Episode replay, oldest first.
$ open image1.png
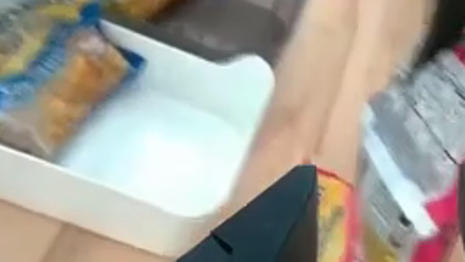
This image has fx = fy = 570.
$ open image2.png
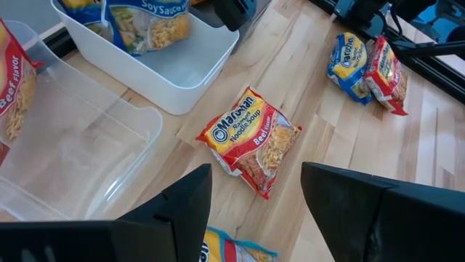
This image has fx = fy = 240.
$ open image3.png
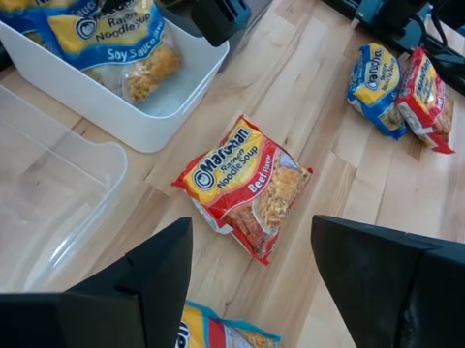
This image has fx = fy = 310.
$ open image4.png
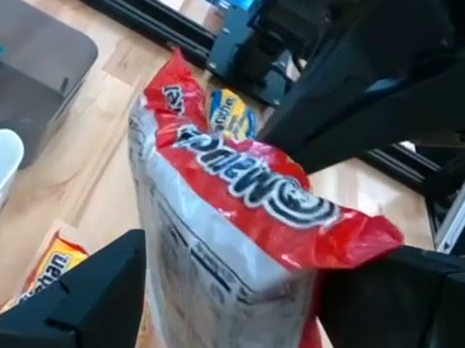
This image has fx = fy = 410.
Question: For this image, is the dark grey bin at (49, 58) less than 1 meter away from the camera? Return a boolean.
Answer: True

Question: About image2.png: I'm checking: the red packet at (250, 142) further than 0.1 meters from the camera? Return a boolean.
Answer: True

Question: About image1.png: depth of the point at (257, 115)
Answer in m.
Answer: 0.392 meters or so.

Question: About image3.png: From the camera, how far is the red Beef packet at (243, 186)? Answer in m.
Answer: Looks like 0.321 meters.

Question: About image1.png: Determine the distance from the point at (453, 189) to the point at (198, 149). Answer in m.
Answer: My estimate is 0.264 meters.

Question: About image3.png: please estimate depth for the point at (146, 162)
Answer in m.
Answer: Around 0.330 meters.

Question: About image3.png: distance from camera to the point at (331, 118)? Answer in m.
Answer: The camera is 0.449 meters from the point at (331, 118).

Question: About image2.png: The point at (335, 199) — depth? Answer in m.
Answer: Roughly 0.077 meters.

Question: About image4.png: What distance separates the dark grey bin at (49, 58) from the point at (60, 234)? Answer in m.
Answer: 0.205 meters

